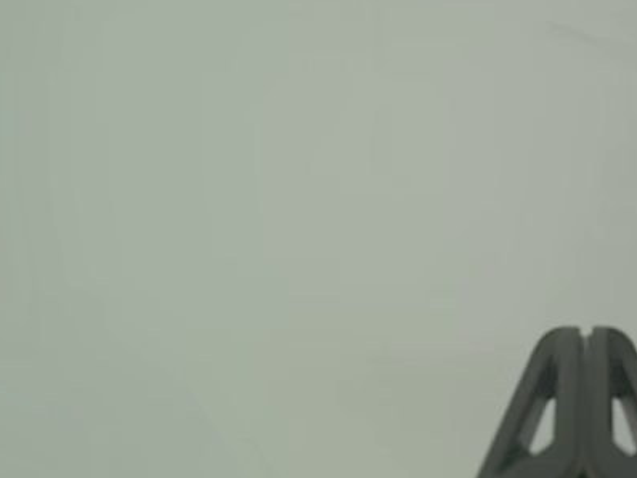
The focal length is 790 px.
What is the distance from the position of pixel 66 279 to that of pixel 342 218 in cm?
22.3

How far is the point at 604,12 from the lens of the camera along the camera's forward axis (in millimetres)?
504

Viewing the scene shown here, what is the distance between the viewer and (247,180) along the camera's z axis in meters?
0.62

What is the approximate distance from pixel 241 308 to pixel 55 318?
0.15 meters

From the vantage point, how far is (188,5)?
22.79 inches

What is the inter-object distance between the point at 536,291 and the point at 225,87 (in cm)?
26.6

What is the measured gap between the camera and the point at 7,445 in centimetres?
78.7

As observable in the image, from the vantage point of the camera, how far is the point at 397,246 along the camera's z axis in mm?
616

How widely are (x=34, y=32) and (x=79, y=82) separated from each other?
39 mm

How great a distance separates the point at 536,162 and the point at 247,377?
0.31 meters

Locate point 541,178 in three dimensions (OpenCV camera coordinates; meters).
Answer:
(0.157, -0.046, 0.563)

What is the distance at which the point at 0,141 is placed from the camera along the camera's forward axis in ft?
2.14

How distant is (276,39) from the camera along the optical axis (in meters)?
0.57

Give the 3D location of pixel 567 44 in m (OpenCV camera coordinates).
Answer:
(0.162, -0.134, 0.520)

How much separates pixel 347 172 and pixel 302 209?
46 millimetres

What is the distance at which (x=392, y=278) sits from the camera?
0.63m

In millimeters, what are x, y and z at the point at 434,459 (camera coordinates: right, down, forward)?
(95, 197, 694)

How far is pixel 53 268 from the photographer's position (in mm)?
692
